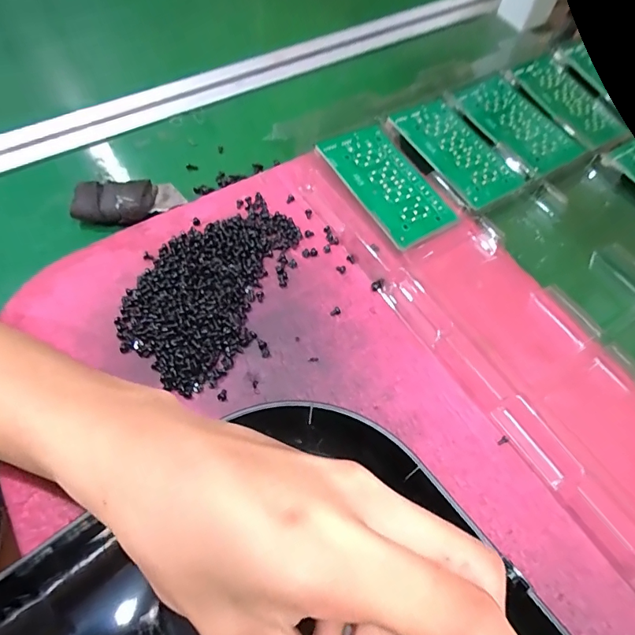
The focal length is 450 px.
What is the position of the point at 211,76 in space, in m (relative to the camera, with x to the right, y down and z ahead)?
(-0.094, -0.215, 0.401)

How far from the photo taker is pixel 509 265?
1.053ft

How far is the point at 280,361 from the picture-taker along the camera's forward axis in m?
0.267

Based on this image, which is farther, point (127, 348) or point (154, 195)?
point (154, 195)

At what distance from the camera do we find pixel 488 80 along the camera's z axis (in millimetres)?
396

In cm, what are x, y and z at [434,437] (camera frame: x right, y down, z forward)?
(6.6, 6.7, 25.2)

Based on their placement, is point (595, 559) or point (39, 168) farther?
point (39, 168)

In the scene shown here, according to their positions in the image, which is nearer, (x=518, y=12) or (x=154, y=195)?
(x=154, y=195)

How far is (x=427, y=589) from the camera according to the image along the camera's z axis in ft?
0.370

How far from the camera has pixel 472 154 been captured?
0.352 metres

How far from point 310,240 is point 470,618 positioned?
0.240 metres

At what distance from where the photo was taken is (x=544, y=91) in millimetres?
395

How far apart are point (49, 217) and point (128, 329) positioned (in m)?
0.118

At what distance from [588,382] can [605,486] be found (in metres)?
0.060

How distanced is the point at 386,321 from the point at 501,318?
0.257 feet

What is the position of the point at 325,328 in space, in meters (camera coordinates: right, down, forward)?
(0.005, 0.007, 0.281)

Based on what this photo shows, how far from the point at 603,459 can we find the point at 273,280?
0.725 feet

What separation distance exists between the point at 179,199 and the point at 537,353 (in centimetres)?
26.4

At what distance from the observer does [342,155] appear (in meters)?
0.331

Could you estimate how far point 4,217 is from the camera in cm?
31.3

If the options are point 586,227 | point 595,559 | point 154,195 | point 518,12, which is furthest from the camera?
point 518,12

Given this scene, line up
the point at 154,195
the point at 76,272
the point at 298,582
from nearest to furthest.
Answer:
the point at 298,582
the point at 76,272
the point at 154,195

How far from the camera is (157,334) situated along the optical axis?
265mm
